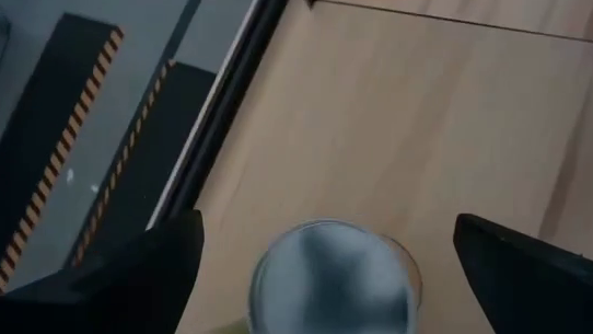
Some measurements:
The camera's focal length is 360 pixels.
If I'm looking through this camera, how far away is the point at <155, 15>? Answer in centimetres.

about 148.3cm

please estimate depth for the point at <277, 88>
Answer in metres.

about 0.296m

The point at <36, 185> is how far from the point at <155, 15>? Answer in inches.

about 35.5in

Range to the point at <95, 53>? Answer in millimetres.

about 1621mm

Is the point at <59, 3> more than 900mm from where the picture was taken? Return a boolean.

true

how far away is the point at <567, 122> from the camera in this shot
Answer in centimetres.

about 21.6cm

